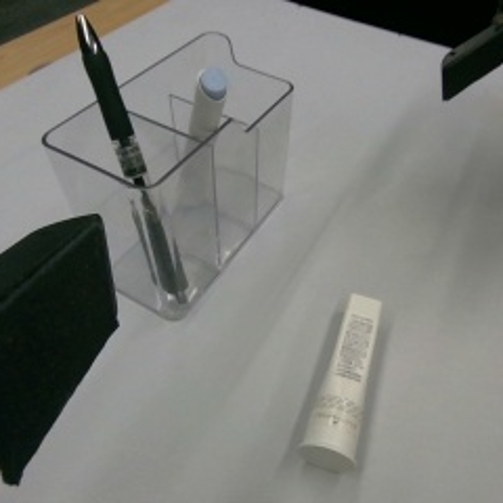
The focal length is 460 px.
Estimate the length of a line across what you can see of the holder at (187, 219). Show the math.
Physical span ≈ 11.2 cm
Opposite edges: (134, 76), (241, 246)
Apparent span = √((241 - 134)² + (246 - 76)²) = 201 px
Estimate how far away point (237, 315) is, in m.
0.264
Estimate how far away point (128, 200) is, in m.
0.189
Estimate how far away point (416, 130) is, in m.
0.389
